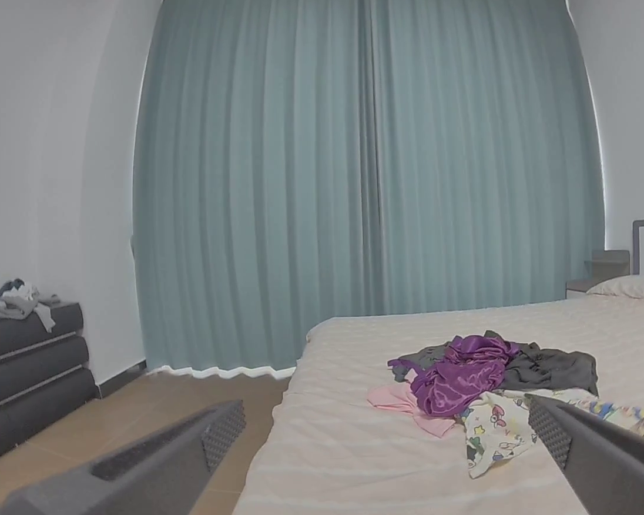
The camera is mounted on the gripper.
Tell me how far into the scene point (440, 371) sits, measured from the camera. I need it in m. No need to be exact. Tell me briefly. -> 0.6 m.
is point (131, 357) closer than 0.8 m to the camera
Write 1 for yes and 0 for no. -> 0
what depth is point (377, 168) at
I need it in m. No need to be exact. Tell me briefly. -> Estimated at 1.8 m.
